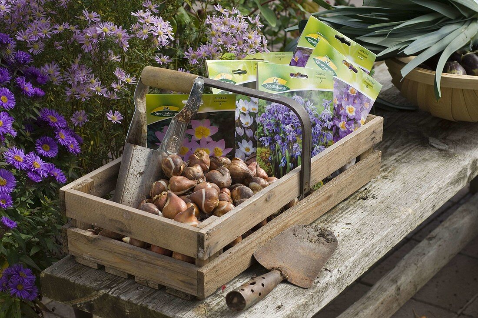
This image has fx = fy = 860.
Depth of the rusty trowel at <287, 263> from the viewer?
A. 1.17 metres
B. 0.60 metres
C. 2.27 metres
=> A. 1.17 metres
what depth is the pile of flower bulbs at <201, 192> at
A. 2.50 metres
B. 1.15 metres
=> B. 1.15 metres
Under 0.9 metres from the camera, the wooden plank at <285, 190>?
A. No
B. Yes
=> A. No
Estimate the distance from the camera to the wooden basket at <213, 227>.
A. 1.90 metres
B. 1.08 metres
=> B. 1.08 metres
